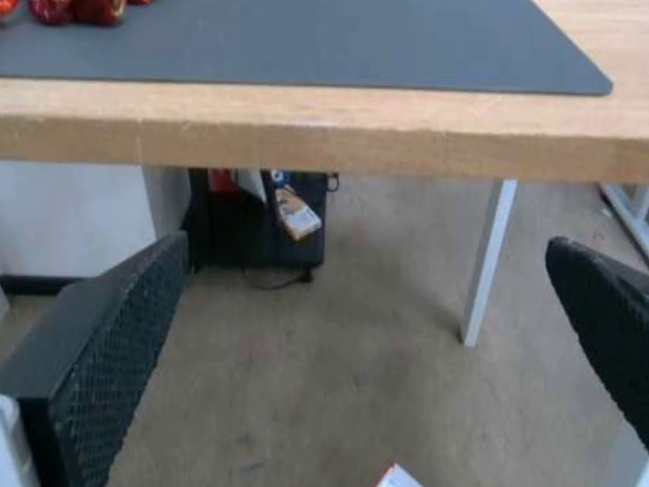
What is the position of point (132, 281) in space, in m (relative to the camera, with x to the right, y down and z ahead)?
(-0.039, 0.006, 0.088)

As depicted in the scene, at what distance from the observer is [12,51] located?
0.268 m

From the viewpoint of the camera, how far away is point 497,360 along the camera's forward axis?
1.065 meters

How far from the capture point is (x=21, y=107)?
22.0 centimetres

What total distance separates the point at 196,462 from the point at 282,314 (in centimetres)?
35.5

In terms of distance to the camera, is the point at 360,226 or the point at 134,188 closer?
the point at 134,188

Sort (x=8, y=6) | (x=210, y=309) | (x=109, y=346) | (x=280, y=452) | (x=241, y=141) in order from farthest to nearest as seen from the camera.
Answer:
1. (x=210, y=309)
2. (x=280, y=452)
3. (x=8, y=6)
4. (x=241, y=141)
5. (x=109, y=346)

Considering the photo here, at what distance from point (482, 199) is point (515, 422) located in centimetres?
69.9

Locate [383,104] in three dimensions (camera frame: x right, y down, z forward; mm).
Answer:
(29, -52, 214)

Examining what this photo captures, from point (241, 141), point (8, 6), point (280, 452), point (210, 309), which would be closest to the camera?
point (241, 141)

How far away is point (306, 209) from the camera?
1.278m

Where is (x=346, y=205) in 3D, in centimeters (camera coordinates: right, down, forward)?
(7.6, -9.7, 146.6)

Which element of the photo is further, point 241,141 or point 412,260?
point 412,260

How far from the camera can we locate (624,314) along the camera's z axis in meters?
0.091

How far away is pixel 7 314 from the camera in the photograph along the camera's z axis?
113.0 cm

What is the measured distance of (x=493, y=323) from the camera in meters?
1.142

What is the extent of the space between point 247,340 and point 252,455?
0.238m

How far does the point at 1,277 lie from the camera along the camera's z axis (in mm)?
1143

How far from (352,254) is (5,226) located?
0.904 meters

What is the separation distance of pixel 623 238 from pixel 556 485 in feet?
2.700

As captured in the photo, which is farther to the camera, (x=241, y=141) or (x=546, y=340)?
(x=546, y=340)

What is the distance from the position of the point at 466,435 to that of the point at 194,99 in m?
0.881

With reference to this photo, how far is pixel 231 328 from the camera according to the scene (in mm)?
1111
